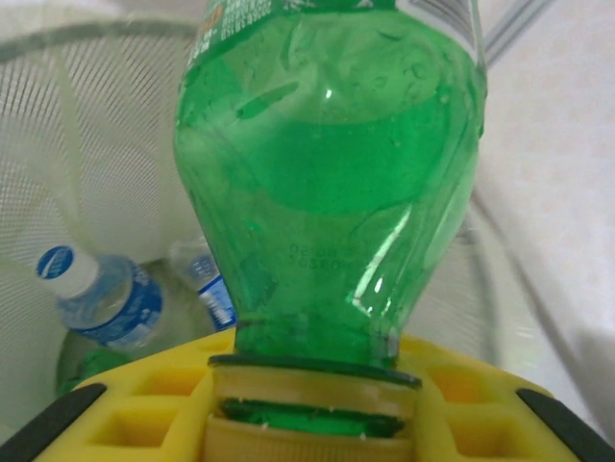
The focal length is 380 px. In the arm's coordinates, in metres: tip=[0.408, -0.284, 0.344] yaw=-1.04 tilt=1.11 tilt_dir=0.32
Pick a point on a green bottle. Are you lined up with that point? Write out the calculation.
Green bottle: pixel (330, 127)
Where the gripper would land, going straight down: (310, 346)
Gap right in the picture ≈ -0.014 m, after correcting for the viewing angle (in raw pixels, the point is right of the landing spot)
Gap up in the picture ≈ 0.029 m
Picture right, in the arm's axes = (cos(yaw), sin(yaw)) = (cos(-1.04), sin(-1.04)) = (0.506, -0.862)
Picture up, in the arm's axes = (-sin(yaw), cos(yaw)) = (0.862, 0.506)
Move = gap right * picture right + gap up * picture up = -0.014 * (0.506, -0.862) + 0.029 * (0.862, 0.506) = (0.018, 0.027) m
Target = tip + move = (0.408, -0.284) + (0.018, 0.027) = (0.426, -0.257) m
Length of the move = sqrt(0.018^2 + 0.027^2) = 0.032 m
Lined up (within 0.02 m)? 0.032 >= 0.02, so no
